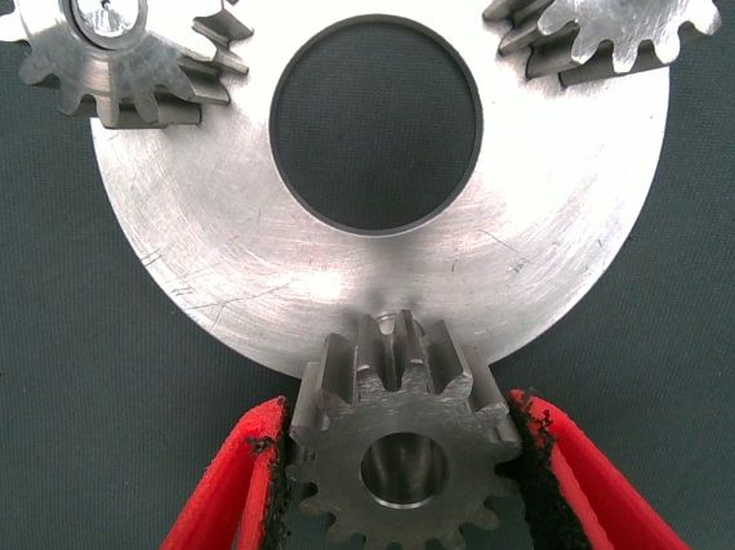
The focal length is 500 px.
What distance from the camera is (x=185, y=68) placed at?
0.090 m

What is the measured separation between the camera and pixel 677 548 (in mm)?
61

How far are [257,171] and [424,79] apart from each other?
0.046 meters

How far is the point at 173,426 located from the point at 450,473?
0.323ft

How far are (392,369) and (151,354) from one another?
8.5 centimetres

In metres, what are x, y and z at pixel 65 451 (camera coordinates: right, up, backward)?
(-0.094, -0.055, -0.151)

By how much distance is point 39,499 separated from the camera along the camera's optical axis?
0.156 m

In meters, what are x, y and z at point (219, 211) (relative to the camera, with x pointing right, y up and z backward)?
(-0.037, 0.016, -0.123)

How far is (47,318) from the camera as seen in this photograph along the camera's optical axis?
0.138 metres

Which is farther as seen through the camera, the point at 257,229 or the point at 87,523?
the point at 87,523

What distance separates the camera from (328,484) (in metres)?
0.084

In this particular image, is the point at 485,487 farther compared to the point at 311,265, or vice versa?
the point at 311,265

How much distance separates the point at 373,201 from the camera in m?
0.127

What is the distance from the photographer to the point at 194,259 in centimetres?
12.7

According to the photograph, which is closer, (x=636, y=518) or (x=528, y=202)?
(x=636, y=518)

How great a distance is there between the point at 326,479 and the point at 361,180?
0.073 meters

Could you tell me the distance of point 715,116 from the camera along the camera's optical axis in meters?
0.124

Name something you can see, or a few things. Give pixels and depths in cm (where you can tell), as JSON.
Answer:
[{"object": "smaller gear", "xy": [402, 470], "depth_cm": 8.9}, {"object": "small peg", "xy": [387, 323]}, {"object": "round silver disc", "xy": [558, 269], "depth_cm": 12.8}]
